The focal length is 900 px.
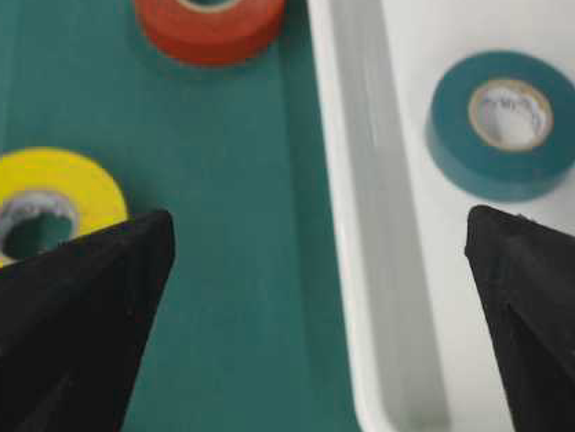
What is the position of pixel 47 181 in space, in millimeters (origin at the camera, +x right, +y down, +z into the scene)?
(-101, -15, 383)

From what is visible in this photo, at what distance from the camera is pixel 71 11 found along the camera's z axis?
0.450 meters

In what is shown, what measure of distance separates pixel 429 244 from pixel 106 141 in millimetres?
154

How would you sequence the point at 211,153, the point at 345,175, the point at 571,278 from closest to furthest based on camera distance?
the point at 571,278, the point at 345,175, the point at 211,153

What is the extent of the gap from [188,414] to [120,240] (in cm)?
23.9

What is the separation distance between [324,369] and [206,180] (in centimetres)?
10.2

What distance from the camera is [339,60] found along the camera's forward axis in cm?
38.7

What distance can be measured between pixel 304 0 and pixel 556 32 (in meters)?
0.126

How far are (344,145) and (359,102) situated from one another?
62 millimetres

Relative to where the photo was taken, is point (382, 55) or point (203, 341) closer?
point (203, 341)

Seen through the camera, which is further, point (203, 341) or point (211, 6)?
point (211, 6)

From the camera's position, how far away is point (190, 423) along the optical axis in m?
0.357

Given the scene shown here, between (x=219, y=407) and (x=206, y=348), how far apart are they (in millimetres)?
25

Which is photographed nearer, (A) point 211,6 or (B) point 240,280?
(B) point 240,280

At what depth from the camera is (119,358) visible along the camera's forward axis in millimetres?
134

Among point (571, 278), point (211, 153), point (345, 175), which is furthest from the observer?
point (211, 153)

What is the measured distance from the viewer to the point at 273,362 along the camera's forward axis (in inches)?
14.41

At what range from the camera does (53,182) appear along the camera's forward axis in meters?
0.382

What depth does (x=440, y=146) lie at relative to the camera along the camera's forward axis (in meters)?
0.389

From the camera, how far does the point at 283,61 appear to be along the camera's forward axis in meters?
0.431

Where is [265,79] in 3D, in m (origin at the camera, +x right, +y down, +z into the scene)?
(-0.010, -0.065, 0.427)

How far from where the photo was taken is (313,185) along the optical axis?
40.1cm

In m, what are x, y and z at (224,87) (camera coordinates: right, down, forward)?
(-0.030, -0.061, 0.425)
